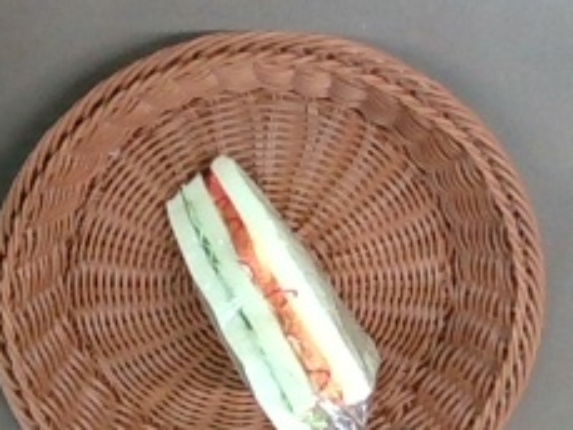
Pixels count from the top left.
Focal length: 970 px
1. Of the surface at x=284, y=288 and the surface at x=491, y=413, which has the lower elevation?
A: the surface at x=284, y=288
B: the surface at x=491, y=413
B: the surface at x=491, y=413
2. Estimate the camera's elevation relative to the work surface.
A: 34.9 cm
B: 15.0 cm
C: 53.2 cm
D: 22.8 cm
C: 53.2 cm
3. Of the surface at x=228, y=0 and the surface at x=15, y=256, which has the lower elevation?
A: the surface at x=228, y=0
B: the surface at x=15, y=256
A: the surface at x=228, y=0
